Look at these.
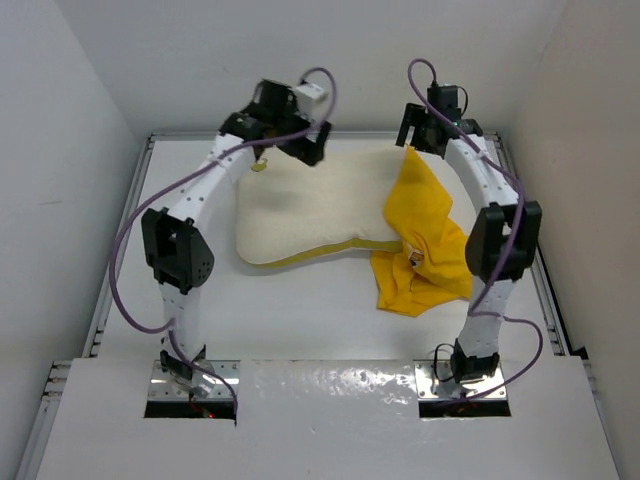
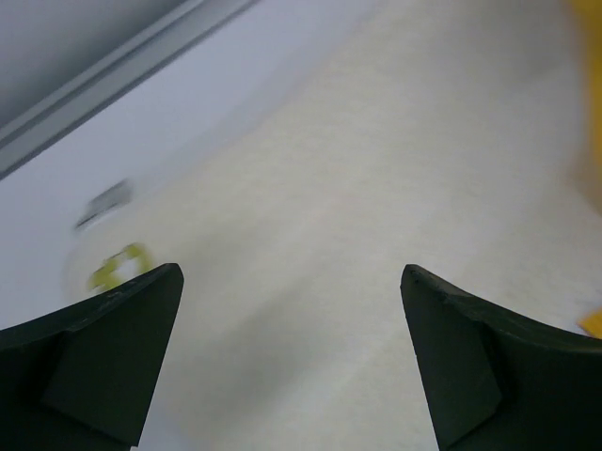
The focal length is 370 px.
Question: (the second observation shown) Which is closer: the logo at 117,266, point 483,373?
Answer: point 483,373

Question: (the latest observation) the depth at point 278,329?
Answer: about 32.7 centimetres

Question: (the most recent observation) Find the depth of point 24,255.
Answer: about 37.7 centimetres

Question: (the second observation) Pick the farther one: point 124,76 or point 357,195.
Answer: point 124,76

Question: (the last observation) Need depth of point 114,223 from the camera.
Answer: about 36.3 centimetres

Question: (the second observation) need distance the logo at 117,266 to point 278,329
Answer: about 16.8 centimetres

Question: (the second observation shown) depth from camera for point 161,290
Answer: about 13.1 centimetres

